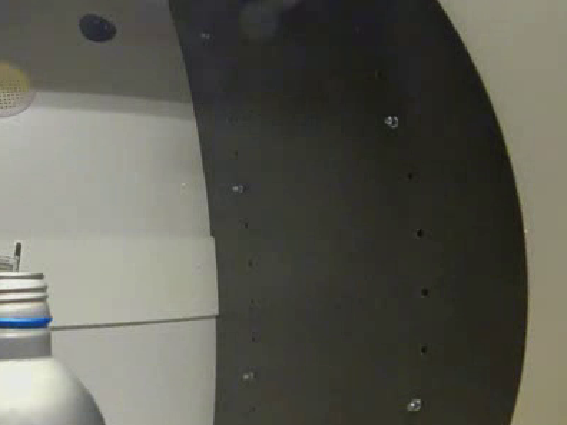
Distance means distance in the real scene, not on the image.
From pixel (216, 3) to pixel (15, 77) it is 18.8 centimetres.
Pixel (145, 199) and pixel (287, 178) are 12.5 centimetres apart.
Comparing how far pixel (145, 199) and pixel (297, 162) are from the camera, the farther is pixel (145, 199).
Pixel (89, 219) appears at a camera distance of 32.2 centimetres.
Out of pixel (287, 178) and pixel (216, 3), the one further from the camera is pixel (216, 3).
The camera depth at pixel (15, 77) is 31.0 centimetres.
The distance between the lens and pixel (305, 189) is 29.0 centimetres.
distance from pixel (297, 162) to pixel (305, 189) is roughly 2.1 centimetres
